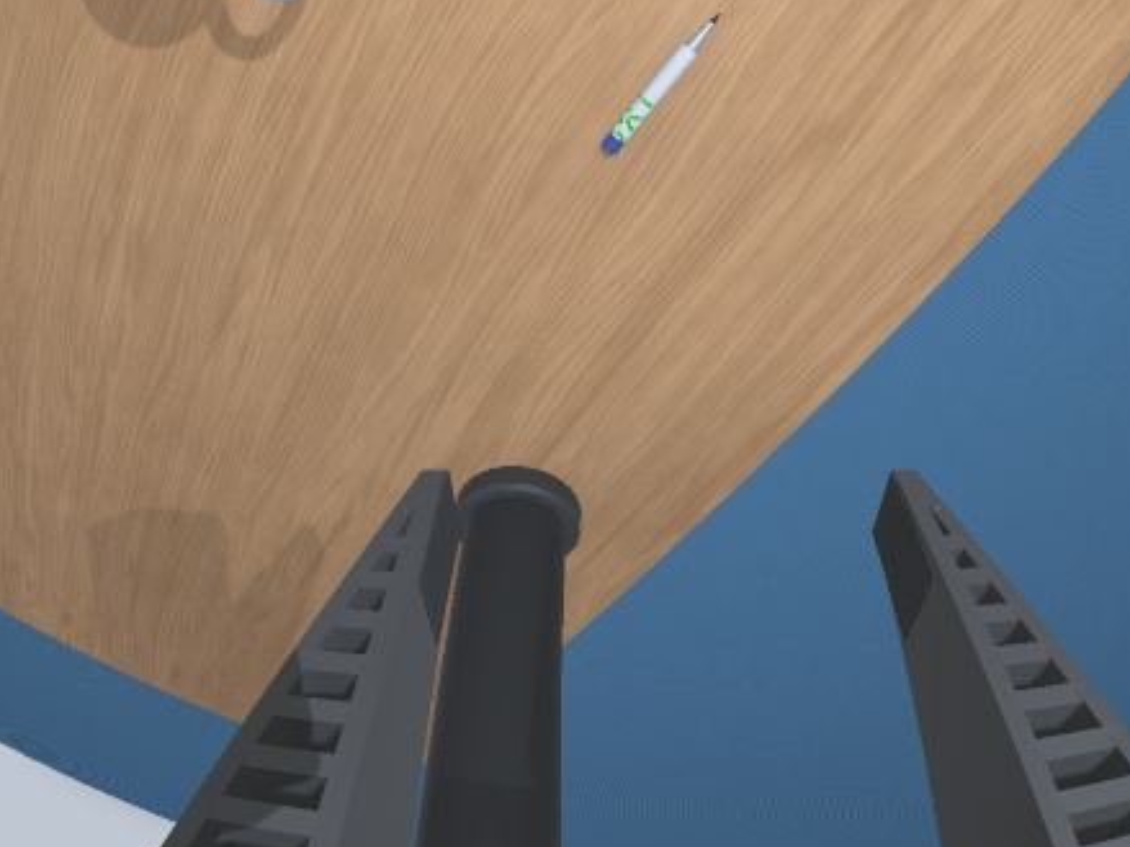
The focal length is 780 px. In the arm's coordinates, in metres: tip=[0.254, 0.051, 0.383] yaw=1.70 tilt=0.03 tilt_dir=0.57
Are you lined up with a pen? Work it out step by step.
Pen: pixel (657, 88)
Spot straight below the gripper: (632, 83)
Offset right in the image ≈ 0.012 m
Offset up in the image ≈ 0.000 m
Image right, in the arm's axes = (cos(yaw), sin(yaw)) = (cos(1.70), sin(1.70)) = (-0.129, 0.992)
Image up, in the arm's axes = (-sin(yaw), cos(yaw)) = (-0.992, -0.129)
Move = offset right * image right + offset up * image up = 0.012 * (-0.129, 0.992) + 0.000 * (-0.992, -0.129) = (-0.002, 0.012) m
New position = tip + move = (0.254, 0.051) + (-0.002, 0.012) = (0.252, 0.063) m
Distance to move = sqrt((-0.002)^2 + 0.012^2) = 0.012 m
Lined up (within 0.02 m)? 0.012 < 0.02, so yes
